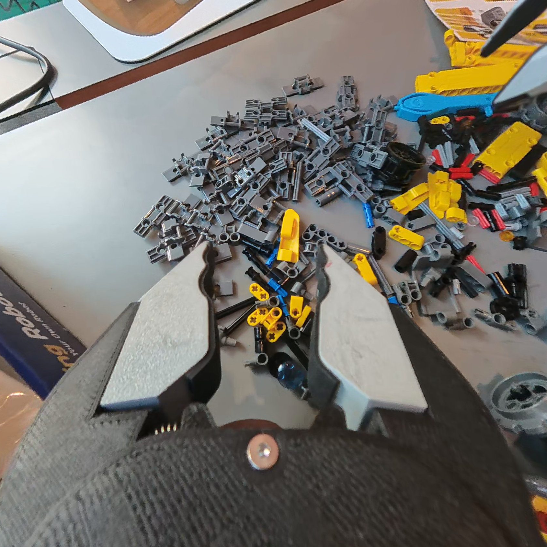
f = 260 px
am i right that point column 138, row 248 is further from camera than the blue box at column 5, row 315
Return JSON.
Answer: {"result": true}
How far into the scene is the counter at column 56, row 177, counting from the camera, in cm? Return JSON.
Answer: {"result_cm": 21.7}
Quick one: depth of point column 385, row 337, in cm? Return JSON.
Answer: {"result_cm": 8.0}
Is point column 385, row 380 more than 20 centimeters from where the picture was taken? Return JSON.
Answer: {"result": false}
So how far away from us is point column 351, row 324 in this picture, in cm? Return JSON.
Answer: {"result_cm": 8.4}
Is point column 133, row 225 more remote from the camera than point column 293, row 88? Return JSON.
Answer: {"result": false}
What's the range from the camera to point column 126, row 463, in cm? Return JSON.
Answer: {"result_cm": 4.8}
